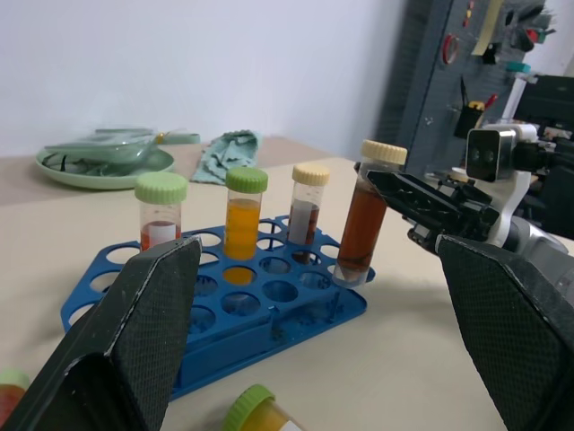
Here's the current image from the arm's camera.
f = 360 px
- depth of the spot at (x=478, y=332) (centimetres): 8.1
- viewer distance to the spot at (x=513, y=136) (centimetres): 26.0
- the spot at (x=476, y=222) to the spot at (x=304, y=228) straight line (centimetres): 14.7
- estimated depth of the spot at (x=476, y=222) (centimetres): 25.5
